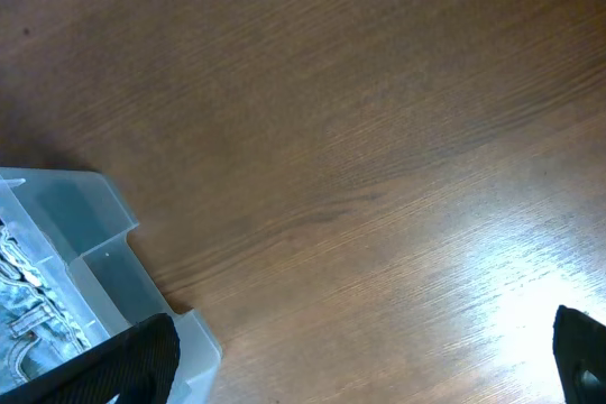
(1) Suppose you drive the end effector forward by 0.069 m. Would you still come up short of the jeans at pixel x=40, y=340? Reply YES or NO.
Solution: YES.
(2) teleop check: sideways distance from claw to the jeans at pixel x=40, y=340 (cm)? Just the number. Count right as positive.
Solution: -24.2
